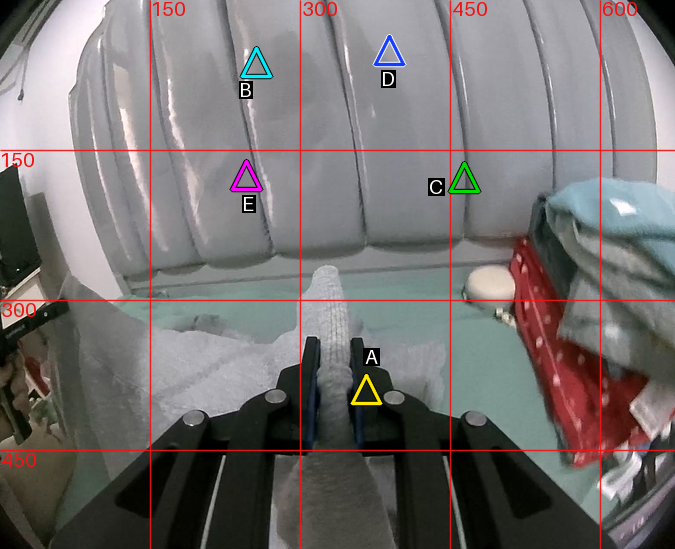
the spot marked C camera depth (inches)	13.8
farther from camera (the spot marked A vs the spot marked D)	spot marked D
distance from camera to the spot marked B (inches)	12.2
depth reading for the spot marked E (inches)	16.0
